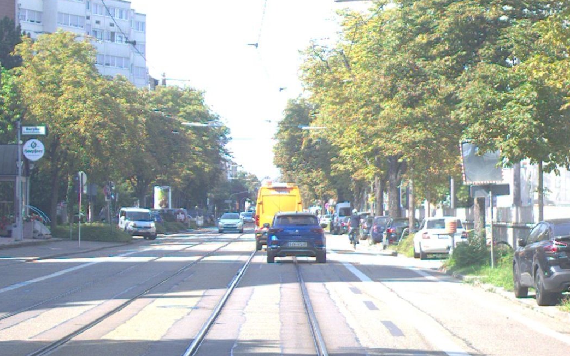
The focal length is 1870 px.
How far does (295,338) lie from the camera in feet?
71.6

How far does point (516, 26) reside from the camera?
4968 cm

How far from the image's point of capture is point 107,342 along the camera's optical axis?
2086cm

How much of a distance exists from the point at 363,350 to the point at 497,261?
2774 cm

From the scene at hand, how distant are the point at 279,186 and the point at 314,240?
65.6 feet

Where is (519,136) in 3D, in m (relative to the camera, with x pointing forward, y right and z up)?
(39.42, 4.95, 0.86)

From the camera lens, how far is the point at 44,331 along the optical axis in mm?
22753

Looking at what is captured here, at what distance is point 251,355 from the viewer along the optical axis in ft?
63.1

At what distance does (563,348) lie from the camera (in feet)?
70.3

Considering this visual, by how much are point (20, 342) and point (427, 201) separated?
58524mm

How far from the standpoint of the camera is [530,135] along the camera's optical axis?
39498 millimetres

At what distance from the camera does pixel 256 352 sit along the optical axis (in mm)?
19519

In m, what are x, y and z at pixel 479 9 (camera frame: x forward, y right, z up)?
(49.74, 5.16, 4.46)

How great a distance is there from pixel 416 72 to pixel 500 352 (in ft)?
101

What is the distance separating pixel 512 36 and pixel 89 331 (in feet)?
93.8

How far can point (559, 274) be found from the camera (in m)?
32.8

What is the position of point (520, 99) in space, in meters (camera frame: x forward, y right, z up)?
(40.45, 5.09, 1.69)
